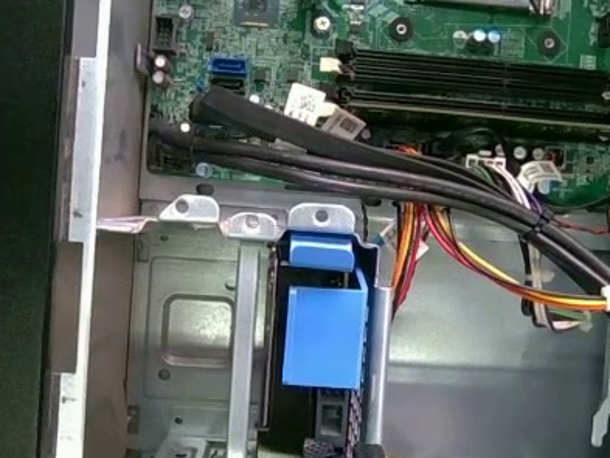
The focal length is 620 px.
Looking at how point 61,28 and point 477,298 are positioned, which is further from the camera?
point 477,298

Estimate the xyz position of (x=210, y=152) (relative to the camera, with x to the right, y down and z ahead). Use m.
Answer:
(-0.037, -0.030, 0.242)

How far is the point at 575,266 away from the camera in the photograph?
0.237 metres

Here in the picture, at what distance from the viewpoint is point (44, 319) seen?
0.142 m

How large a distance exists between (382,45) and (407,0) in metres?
0.025

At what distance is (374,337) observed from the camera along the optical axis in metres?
0.171

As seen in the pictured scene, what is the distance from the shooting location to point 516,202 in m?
0.244

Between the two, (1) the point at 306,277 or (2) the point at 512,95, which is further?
(2) the point at 512,95

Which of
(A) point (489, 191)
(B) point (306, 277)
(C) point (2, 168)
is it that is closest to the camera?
(C) point (2, 168)

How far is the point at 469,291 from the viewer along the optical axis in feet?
1.057

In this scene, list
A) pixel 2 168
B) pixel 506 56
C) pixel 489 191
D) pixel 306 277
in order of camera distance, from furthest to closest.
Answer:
pixel 506 56 > pixel 489 191 > pixel 306 277 > pixel 2 168

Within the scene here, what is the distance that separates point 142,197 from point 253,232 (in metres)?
0.157

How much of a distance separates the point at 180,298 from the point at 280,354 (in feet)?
0.516

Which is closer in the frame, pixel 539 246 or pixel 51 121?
pixel 51 121

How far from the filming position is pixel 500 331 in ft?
1.061

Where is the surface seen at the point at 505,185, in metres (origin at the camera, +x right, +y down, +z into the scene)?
(0.088, -0.019, 0.269)

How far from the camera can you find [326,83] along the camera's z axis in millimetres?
297

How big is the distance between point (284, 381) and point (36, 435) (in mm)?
60

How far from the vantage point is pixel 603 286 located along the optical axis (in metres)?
0.229

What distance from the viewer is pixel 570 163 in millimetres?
307

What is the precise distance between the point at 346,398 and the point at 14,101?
0.364 feet

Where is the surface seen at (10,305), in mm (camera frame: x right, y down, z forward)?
(-68, 17, 141)

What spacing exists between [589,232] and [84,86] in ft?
0.838
